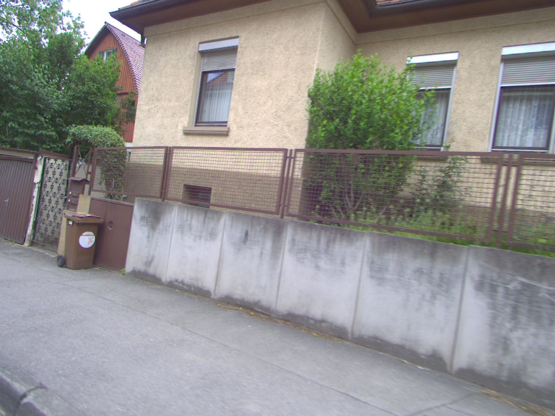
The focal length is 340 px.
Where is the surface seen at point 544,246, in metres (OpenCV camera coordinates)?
(2.51, 0.35, 3.19)

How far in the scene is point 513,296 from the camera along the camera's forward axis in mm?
3033

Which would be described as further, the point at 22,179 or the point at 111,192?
the point at 22,179

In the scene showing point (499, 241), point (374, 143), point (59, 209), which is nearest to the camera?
point (499, 241)

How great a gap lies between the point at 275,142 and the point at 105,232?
11.1 feet

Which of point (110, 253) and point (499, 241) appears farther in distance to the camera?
point (110, 253)

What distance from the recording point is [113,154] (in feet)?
22.8

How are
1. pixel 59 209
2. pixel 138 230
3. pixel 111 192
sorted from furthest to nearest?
pixel 59 209
pixel 111 192
pixel 138 230

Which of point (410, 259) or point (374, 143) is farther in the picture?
point (374, 143)

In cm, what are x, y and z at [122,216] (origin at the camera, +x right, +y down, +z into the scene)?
(-268, 14, 596)

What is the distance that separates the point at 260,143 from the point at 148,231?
2400 millimetres

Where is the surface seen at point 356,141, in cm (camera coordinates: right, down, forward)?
(114, -92, 495)

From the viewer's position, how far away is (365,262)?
3711 mm

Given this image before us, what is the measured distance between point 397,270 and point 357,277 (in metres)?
0.44

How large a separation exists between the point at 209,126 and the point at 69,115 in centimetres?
635

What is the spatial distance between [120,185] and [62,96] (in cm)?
483

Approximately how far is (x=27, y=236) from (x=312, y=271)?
7.05 meters

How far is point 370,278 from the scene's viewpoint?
12.1ft

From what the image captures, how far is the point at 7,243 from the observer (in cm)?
782

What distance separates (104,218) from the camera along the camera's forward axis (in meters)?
6.18

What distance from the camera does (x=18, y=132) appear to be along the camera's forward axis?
9.24m

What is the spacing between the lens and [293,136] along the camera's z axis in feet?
19.1

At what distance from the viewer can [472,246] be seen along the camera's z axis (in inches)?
132
